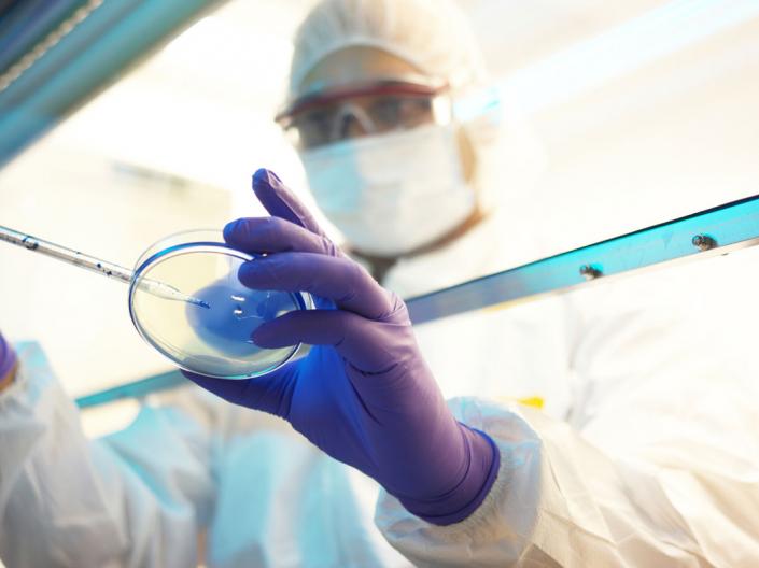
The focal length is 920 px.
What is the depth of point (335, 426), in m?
0.525
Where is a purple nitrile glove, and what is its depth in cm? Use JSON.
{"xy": [353, 367], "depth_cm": 48.8}
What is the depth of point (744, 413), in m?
0.583
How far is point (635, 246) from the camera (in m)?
0.503
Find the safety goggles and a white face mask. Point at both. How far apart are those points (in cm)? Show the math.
Safety goggles: at (364, 110), depth ≈ 75.8 cm
White face mask: at (391, 187), depth ≈ 75.2 cm
Difference across the image ≈ 6.8 cm
Depth difference = 75.8 − 75.2 = 0.6 cm
Straight-line distance = √(difference across the image² + depth difference²) = √(6.8² + 0.6²) = 6.8 cm
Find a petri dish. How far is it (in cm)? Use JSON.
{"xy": [218, 308], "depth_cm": 47.2}
